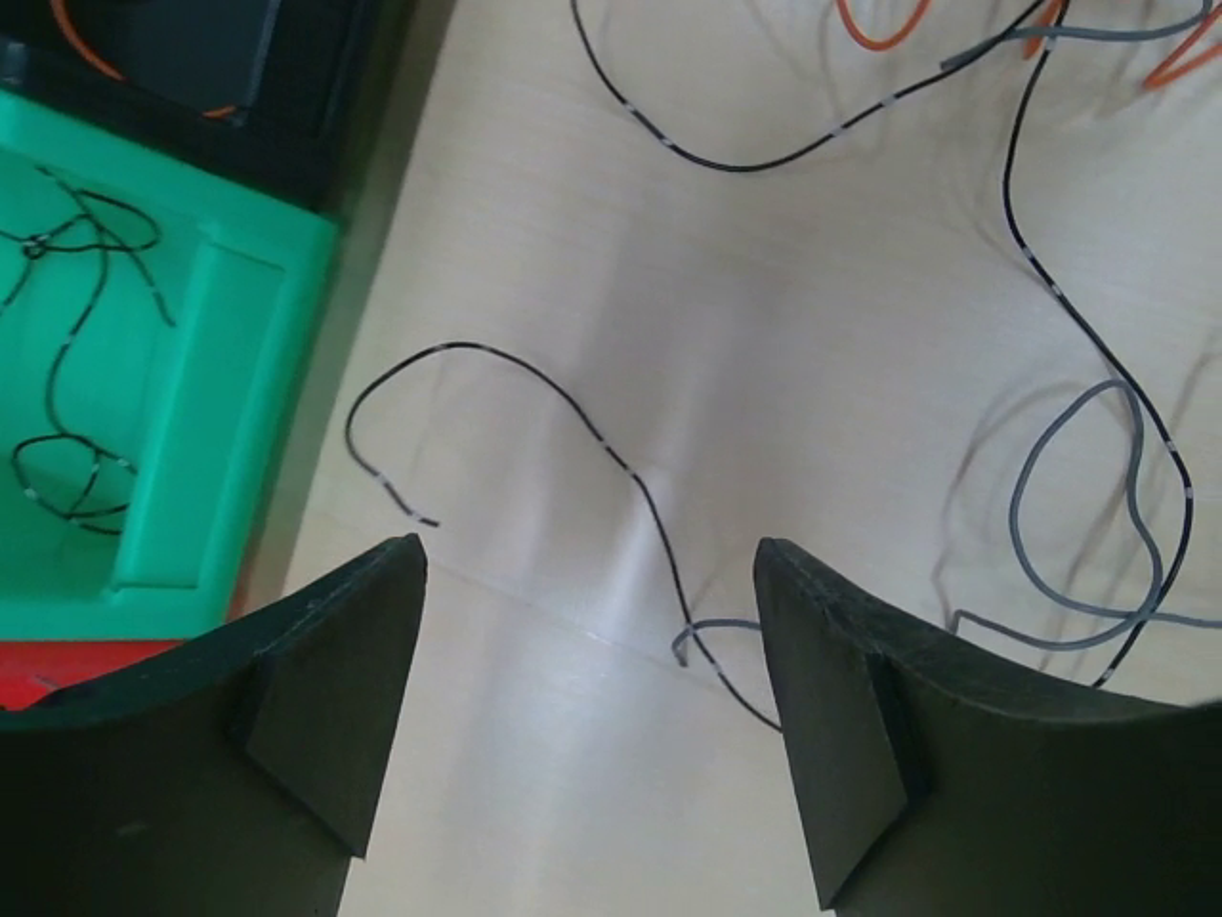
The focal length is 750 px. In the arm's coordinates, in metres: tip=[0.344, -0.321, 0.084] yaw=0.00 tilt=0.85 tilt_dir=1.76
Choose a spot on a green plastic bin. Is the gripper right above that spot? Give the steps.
Green plastic bin: pixel (188, 400)
Where the gripper would land: (642, 514)
Offset right in the image ~ -0.106 m
Offset up in the image ~ 0.031 m
Image right, in the arm's axes = (cos(yaw), sin(yaw)) = (cos(0.00), sin(0.00)) = (1.000, 0.000)
Image up, in the arm's axes = (-sin(yaw), cos(yaw)) = (0.000, 1.000)
Move = offset right * image right + offset up * image up = -0.106 * (1.000, 0.000) + 0.031 * (0.000, 1.000) = (-0.106, 0.031) m
Goal = tip + move = (0.344, -0.321) + (-0.106, 0.031) = (0.238, -0.290) m
Length of the move = sqrt((-0.106)**2 + 0.031**2) = 0.110 m
Lined up (within 0.02 m)? 0.110 >= 0.02, so no
